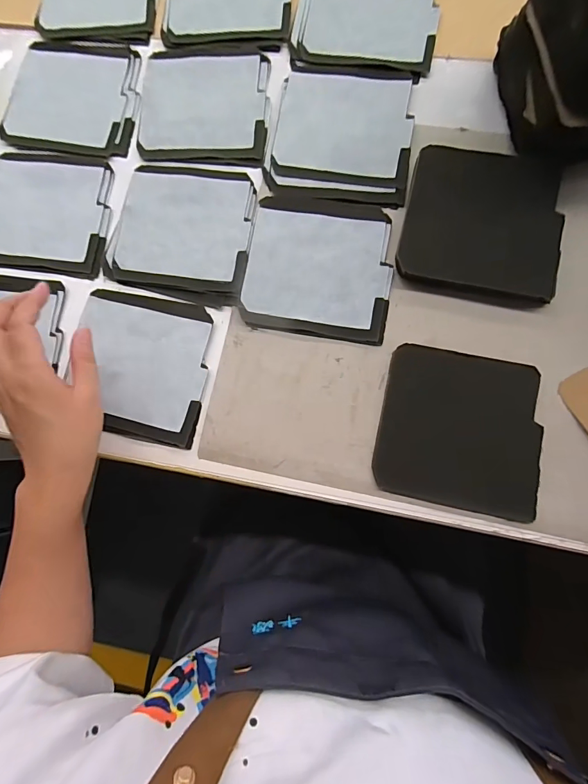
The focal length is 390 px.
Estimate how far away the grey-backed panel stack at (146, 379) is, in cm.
37.1
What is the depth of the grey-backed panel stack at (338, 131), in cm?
39.1
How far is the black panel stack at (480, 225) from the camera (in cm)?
35.6
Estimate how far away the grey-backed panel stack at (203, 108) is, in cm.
41.3
